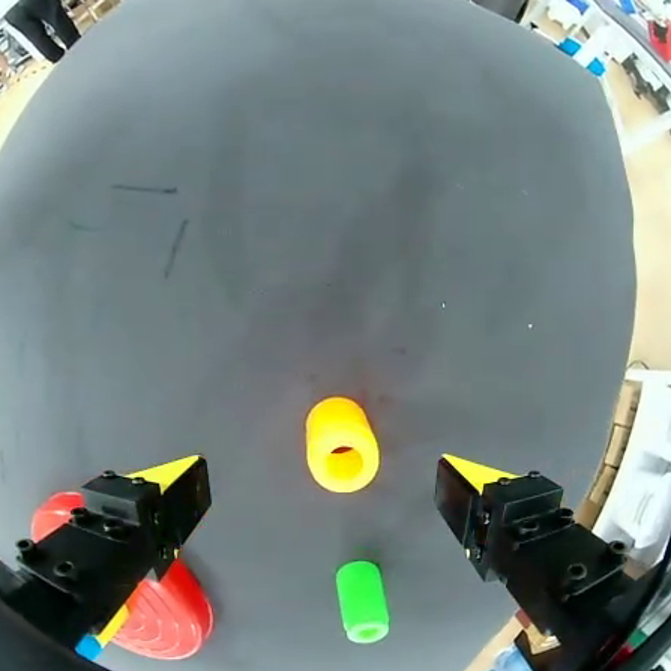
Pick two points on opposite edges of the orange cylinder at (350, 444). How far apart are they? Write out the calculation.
Real size ≈ 2.7 cm
Opposite edges: (306, 444), (377, 444)
Size in the image = 377 − 306 = 71 px
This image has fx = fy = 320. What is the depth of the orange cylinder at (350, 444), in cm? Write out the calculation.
Distance = focal length × real size / size in the image = 320 × 2.7 / 71 = 12.2 cm
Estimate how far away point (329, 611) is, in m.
0.168
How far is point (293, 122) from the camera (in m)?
0.158
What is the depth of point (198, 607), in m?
0.154
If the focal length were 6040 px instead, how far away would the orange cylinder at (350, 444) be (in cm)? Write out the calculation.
Distance = focal length × real size / size in the image = 6040 × 2.7 / 71 = 229.7 cm
